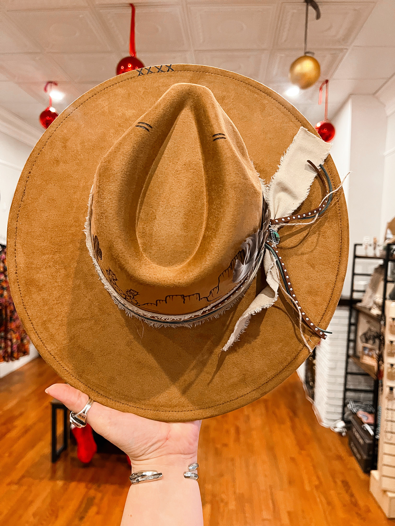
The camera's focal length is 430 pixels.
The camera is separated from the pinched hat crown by 16 inches.
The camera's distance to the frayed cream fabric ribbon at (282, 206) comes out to 18 inches.
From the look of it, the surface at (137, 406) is 19 inches from the camera.
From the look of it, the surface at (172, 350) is 19 inches from the camera.
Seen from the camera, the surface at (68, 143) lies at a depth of 19 inches.
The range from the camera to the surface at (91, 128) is 18 inches.
